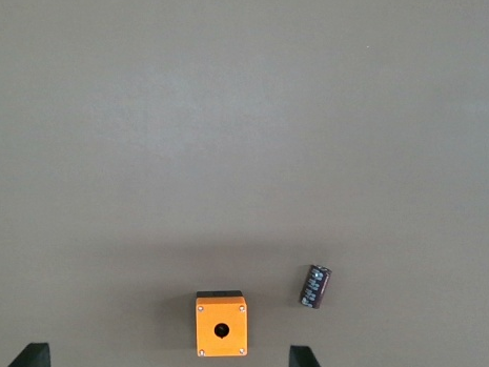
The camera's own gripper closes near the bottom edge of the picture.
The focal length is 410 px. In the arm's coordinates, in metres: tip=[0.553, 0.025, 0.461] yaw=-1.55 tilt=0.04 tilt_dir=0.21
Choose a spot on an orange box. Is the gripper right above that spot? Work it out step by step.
Orange box: pixel (222, 310)
Going straight down, the gripper lands at: (193, 224)
Gap right in the image ≈ 0.042 m
Gap up in the image ≈ -0.118 m
Image right, in the arm's axes = (cos(yaw), sin(yaw)) = (cos(-1.55), sin(-1.55)) = (0.021, -1.000)
Image up, in the arm's axes = (-sin(yaw), cos(yaw)) = (1.000, 0.021)
Move = gap right · image right + gap up · image up = 0.042 · (0.021, -1.000) + (-0.118) · (1.000, 0.021) = (-0.117, -0.044) m
New position = tip + move = (0.553, 0.025) + (-0.117, -0.044) = (0.436, -0.019) m
Length of the move = √((-0.117)² + (-0.044)²) = 0.125 m
Lined up (within 0.02 m)? 0.125 ≥ 0.02, so no
